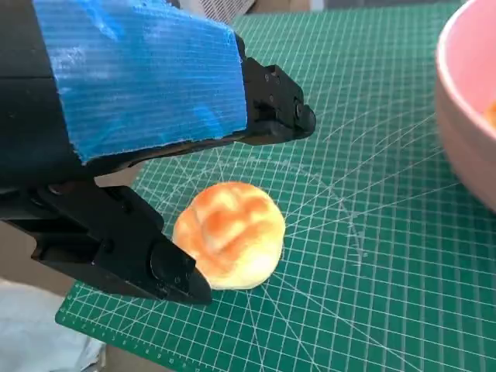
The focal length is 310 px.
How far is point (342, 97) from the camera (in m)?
0.301
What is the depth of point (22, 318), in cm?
66.3
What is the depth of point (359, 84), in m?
0.305
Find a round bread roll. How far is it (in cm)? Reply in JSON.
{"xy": [229, 235], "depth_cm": 19.0}
